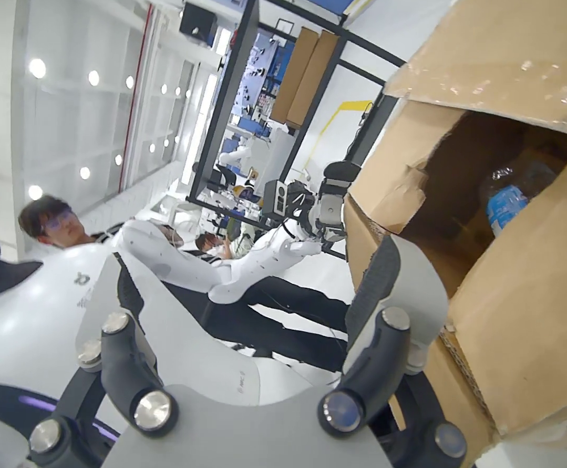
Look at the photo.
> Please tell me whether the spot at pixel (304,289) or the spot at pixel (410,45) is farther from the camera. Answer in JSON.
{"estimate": "spot at pixel (410,45)"}
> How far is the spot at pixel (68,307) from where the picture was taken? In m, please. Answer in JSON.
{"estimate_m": 0.286}
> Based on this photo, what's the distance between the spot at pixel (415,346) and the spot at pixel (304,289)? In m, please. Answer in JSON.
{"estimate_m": 1.091}
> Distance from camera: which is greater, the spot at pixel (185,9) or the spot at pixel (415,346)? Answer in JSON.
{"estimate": "spot at pixel (185,9)"}
